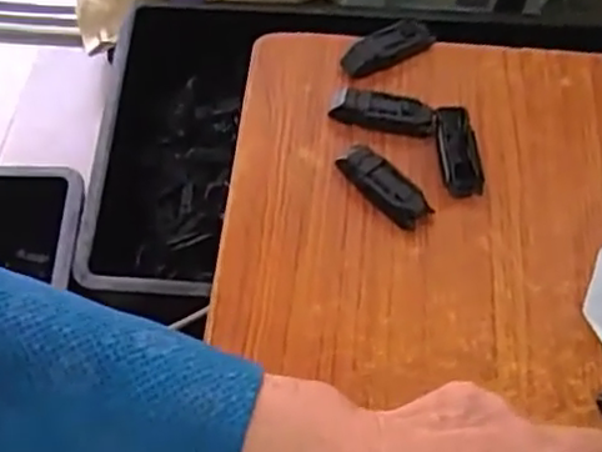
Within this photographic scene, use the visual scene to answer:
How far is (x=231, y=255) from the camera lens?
448mm

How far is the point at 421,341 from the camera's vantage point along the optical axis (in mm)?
415

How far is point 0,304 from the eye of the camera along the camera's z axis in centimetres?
31.1

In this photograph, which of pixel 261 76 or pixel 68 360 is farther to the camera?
pixel 261 76

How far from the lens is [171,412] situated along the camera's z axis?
30.0 cm

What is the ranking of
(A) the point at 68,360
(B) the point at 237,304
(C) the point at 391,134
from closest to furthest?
1. (A) the point at 68,360
2. (B) the point at 237,304
3. (C) the point at 391,134

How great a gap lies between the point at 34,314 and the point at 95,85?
1.14m

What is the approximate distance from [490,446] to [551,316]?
0.13 meters

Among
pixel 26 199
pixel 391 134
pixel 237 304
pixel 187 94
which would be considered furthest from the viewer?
pixel 187 94

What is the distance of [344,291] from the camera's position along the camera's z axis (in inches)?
17.07

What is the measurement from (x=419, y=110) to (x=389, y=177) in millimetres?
60

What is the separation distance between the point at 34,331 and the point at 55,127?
3.885ft

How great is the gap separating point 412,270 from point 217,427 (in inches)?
7.19

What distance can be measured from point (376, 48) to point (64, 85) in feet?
3.28

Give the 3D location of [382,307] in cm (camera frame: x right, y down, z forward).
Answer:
(4.5, 4.6, 42.7)

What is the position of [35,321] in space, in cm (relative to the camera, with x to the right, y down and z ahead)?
(-10.6, 3.9, 30.9)

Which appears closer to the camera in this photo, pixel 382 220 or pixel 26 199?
pixel 382 220

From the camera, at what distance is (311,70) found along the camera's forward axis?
1.733ft

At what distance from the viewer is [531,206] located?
474 mm

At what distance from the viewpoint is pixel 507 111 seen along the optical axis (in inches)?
20.46

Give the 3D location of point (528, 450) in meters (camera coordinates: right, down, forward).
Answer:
(0.094, 0.093, 0.309)

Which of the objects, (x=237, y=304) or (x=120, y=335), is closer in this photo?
(x=120, y=335)

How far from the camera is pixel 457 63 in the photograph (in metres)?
0.53
